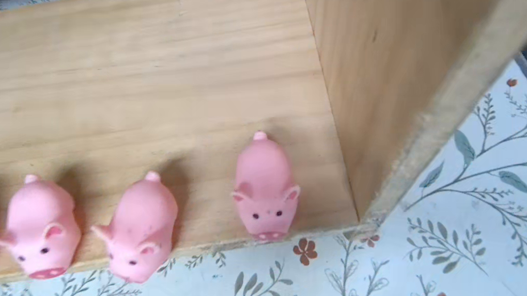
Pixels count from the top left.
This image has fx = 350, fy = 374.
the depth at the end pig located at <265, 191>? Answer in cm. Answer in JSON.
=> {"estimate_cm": 16.7}
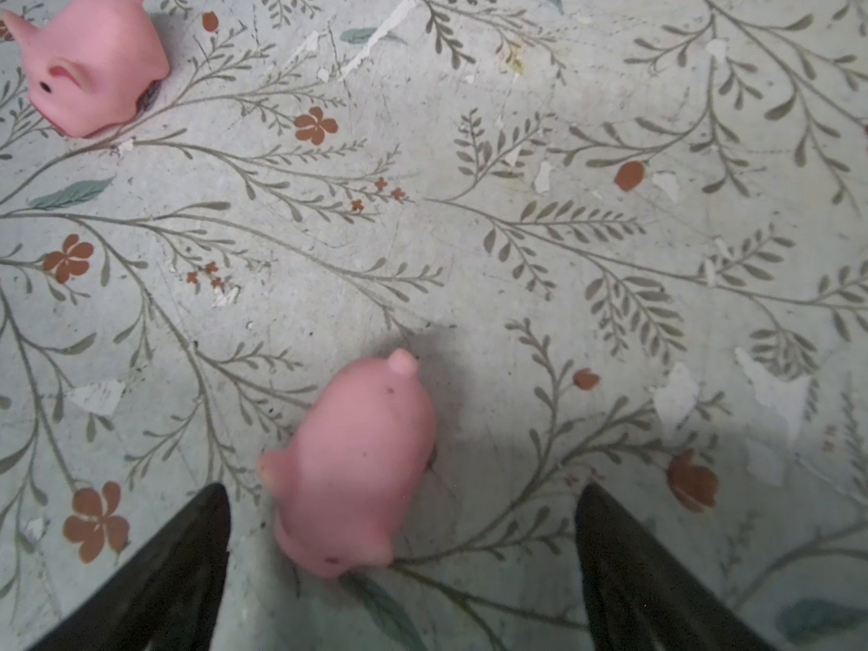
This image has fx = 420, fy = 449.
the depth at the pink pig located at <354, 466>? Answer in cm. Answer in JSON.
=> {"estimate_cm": 8.9}
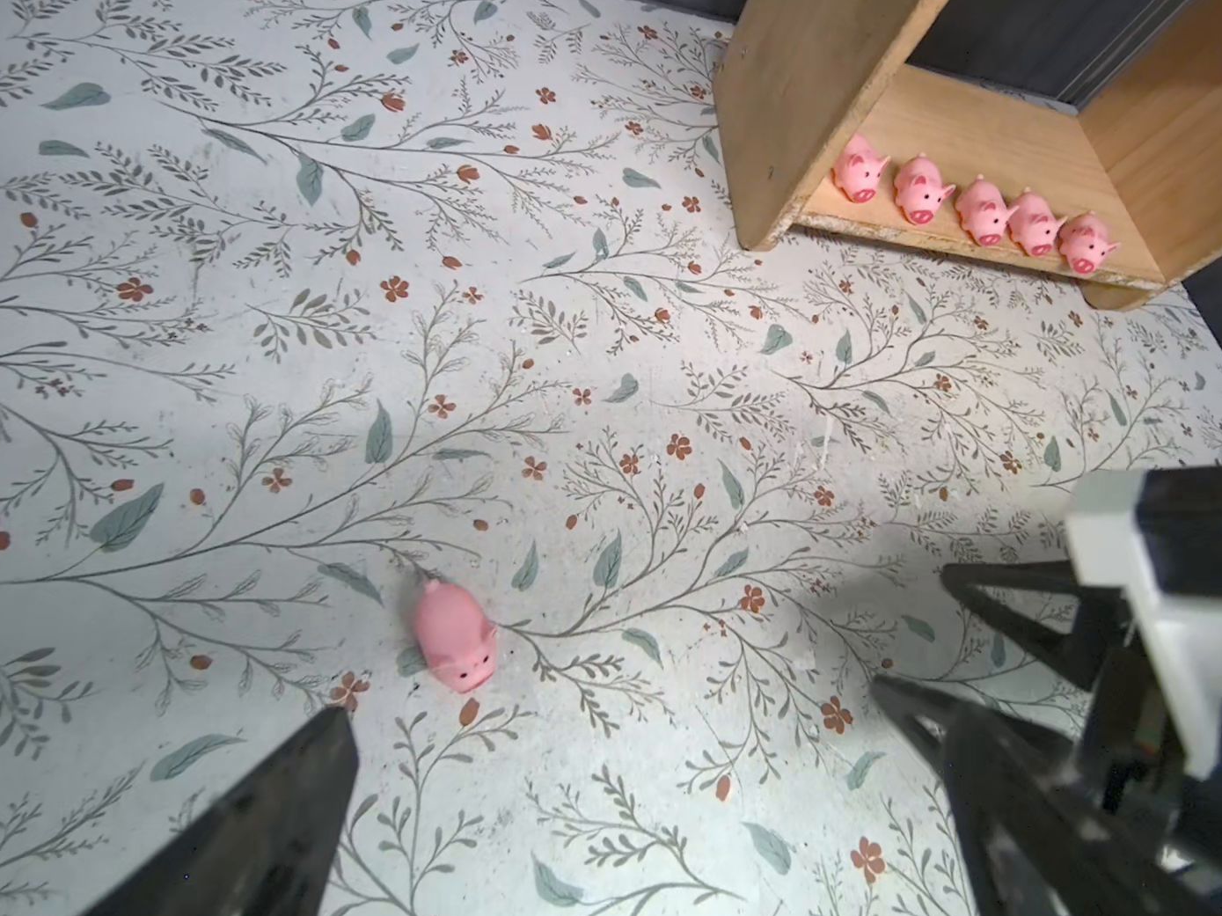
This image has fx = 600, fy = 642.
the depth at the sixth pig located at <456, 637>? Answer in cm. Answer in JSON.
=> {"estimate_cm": 27.0}
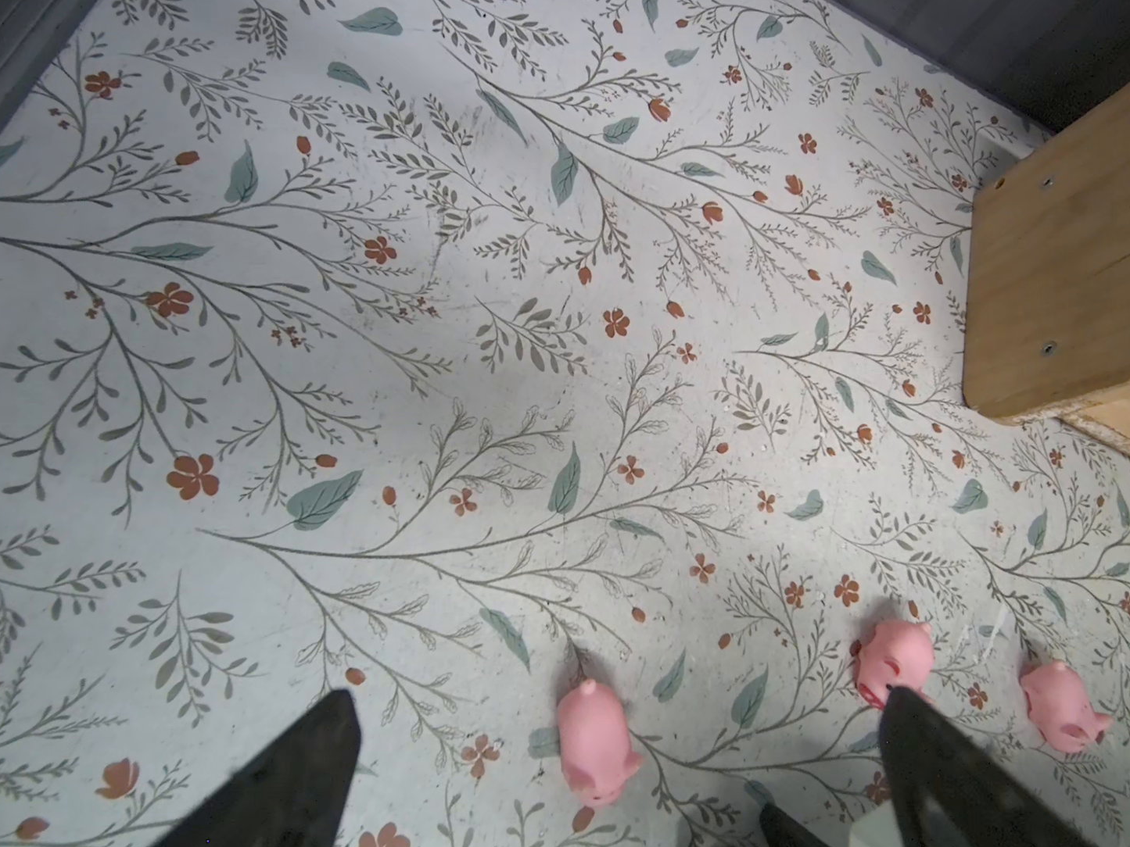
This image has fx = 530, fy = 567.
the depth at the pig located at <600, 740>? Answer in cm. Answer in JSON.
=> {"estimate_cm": 22.2}
